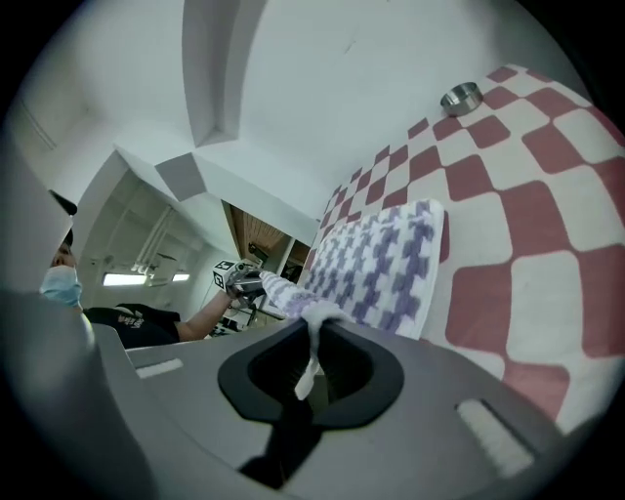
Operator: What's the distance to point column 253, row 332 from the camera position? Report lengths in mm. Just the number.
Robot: 79
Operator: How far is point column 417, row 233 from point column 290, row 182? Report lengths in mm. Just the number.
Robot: 659
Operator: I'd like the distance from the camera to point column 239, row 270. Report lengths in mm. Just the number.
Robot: 443
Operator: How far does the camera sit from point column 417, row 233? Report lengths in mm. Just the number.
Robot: 196
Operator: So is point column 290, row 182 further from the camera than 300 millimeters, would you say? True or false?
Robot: true
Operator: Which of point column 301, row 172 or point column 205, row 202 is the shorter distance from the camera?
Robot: point column 301, row 172
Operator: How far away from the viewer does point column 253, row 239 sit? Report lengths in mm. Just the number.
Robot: 2517
